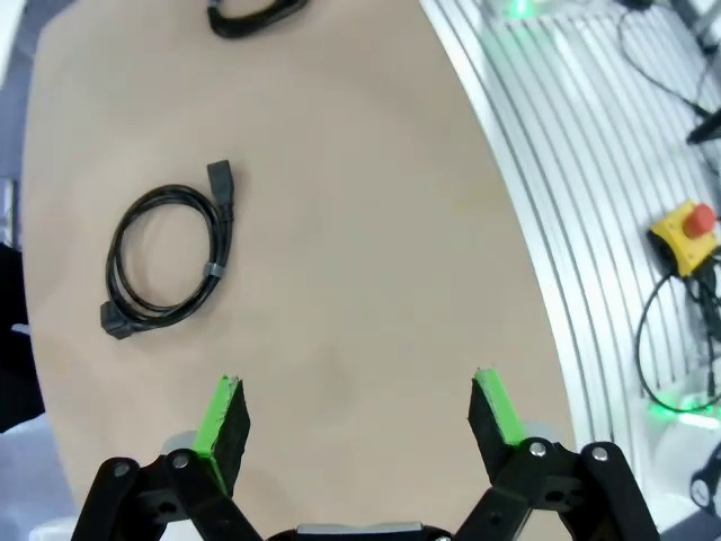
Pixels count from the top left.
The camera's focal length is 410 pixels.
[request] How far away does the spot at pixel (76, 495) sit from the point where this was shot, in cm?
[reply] ~38.3 cm
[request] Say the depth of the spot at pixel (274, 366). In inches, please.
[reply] ~14.6 in
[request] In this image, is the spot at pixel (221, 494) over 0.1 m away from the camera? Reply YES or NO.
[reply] NO
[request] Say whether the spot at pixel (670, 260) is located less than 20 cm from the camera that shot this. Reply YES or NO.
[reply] NO
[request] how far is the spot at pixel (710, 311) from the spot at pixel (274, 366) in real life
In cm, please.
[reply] ~58.3 cm
